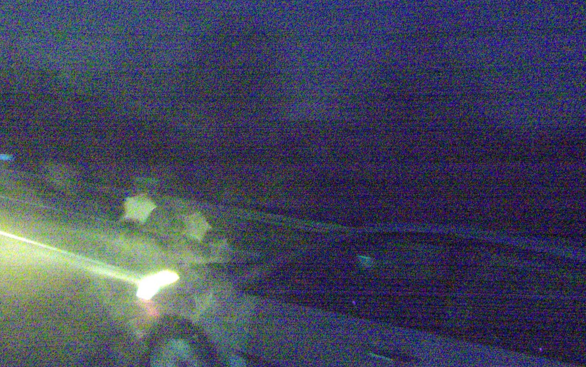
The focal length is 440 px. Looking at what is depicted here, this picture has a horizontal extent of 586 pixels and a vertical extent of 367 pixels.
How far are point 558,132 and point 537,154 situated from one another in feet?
12.6

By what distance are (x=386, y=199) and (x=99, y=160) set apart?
15.6 metres

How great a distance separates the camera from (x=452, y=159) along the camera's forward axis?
67.5 ft

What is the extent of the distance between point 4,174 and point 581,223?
24.5m

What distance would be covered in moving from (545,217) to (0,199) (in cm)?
1960

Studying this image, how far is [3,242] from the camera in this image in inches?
285

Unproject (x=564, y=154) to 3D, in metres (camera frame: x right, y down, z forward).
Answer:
(10.07, -1.03, 17.48)

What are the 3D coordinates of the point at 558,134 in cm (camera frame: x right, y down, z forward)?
(1072, -191, 1900)

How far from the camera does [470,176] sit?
20176 mm

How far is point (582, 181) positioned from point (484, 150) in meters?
3.17

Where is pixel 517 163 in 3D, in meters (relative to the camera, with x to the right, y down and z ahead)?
(8.83, -0.77, 18.37)

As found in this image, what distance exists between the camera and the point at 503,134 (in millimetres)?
18691

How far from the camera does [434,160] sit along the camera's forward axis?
18.8 meters

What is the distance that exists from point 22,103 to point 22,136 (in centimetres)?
572

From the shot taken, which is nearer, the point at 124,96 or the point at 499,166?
the point at 499,166

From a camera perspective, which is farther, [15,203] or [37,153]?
[37,153]

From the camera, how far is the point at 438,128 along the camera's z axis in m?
18.6

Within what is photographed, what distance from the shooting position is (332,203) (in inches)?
724

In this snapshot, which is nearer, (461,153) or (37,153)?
(461,153)

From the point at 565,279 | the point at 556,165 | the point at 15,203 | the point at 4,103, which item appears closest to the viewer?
the point at 565,279

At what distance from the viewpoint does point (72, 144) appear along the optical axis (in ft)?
91.0

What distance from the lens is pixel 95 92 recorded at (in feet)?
86.3

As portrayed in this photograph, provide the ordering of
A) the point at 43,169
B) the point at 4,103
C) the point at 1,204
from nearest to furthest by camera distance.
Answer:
the point at 1,204
the point at 43,169
the point at 4,103
